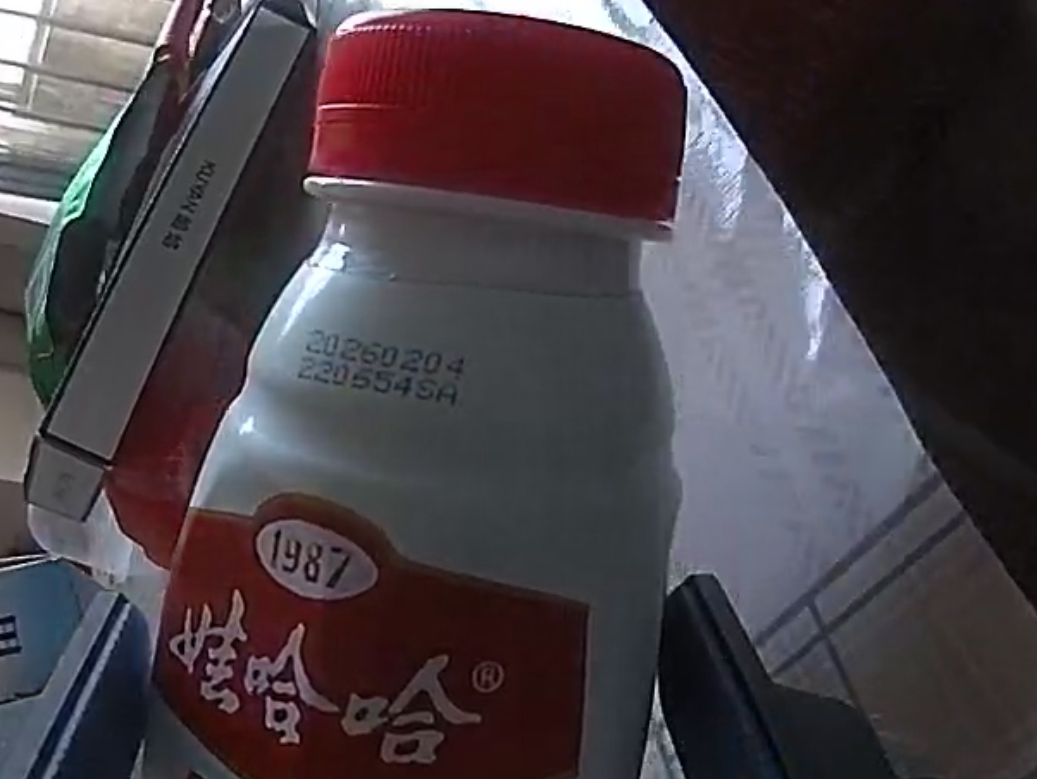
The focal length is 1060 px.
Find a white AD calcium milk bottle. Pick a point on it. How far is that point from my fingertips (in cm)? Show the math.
Where the fingertips would meet: at (404, 644), depth ≈ 12.9 cm
White AD calcium milk bottle: at (403, 676), depth ≈ 9.2 cm
Forward = object depth − fingertip depth = 9.2 − 12.9 = -3.7 cm
Right of the fingertips ≈ 0.0 cm
Down from the fingertips ≈ -0.8 cm
Straight-line distance = √(forward² + right² + down²) = √((-3.7)² + 0.0² + (-0.8)²) = 3.8 cm
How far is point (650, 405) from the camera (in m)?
0.11
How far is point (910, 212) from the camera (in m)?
0.69
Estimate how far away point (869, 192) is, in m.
0.73
